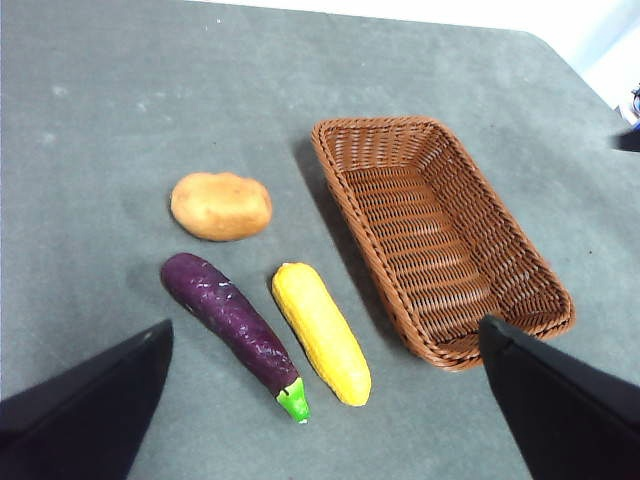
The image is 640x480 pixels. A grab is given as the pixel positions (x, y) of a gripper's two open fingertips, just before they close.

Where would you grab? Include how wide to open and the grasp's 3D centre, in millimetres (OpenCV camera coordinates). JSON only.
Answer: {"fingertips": [[273, 336], [332, 294]], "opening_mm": 74, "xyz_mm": [-21, 67, 409]}

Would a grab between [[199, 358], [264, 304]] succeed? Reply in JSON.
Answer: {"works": true}

